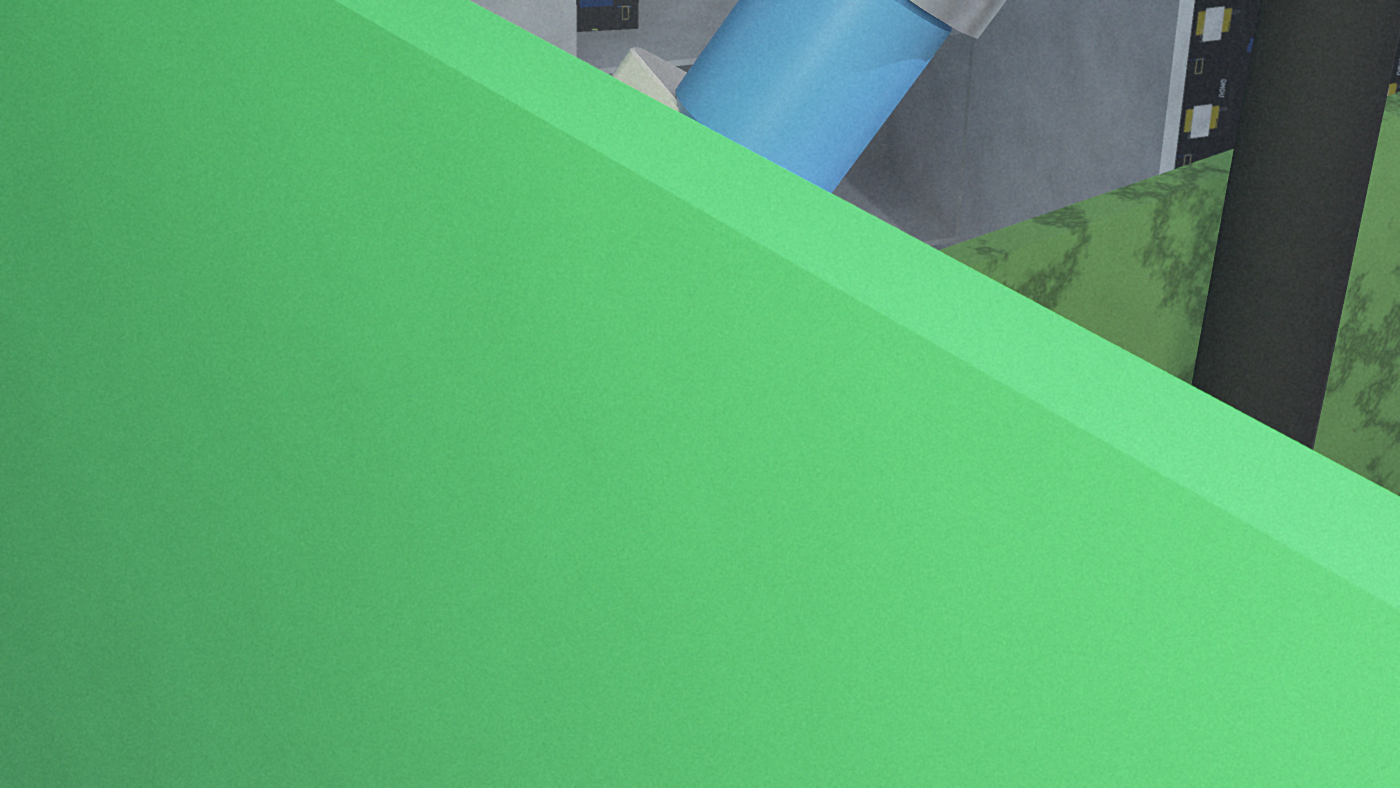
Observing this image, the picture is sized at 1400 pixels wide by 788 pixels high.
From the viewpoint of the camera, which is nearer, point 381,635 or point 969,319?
point 969,319

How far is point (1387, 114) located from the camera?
1.258m

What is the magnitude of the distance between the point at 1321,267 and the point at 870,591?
2.175 ft

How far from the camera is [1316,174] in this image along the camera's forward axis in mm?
968

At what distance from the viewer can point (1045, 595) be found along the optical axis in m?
0.336

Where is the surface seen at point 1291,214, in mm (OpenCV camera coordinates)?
(233, -71, 978)

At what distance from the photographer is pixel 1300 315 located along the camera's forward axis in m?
0.998

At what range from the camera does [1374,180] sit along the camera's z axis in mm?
1267

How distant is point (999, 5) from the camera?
67.9cm

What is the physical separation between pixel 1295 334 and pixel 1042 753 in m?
0.687

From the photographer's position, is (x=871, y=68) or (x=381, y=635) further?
(x=871, y=68)

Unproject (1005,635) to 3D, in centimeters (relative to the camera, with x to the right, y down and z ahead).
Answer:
(4.3, 3.4, 34.6)

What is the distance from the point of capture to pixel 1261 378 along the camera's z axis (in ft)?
3.321

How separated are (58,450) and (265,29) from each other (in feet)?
0.676

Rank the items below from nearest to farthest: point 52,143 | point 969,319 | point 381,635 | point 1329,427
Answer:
point 969,319 → point 381,635 → point 52,143 → point 1329,427

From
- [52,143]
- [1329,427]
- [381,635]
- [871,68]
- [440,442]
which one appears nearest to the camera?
[440,442]

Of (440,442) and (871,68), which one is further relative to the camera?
(871,68)

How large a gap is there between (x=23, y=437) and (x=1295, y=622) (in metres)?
0.445

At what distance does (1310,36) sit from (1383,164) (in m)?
0.343

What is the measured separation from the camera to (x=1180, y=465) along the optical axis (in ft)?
1.026

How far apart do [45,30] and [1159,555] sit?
344 millimetres

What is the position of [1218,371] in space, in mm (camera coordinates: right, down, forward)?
(213, -9, 1022)

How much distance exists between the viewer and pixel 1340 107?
95.5 centimetres
